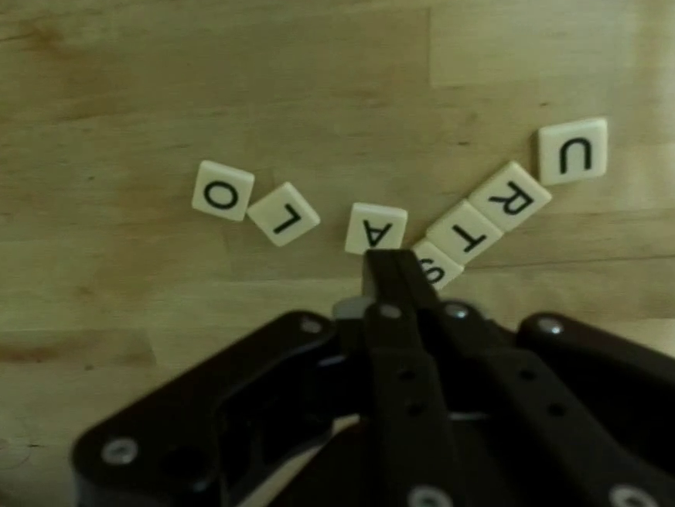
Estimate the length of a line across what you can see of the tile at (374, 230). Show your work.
True size ≈ 1.9 cm
Opposite edges: (348, 225), (403, 236)
Apparent size = √((403 - 348)² + (236 - 225)²) = 56 px
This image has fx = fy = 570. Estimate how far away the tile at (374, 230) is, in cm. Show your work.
Depth = focal length · true size / apparent size = 570 · 1.9 / 56 = 19.3 cm
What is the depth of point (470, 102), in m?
0.170
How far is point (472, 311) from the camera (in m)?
0.128
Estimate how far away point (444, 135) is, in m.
0.177
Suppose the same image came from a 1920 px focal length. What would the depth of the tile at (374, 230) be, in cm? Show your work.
Depth = focal length · true size / apparent size = 1920 · 1.9 / 56 = 65.1 cm
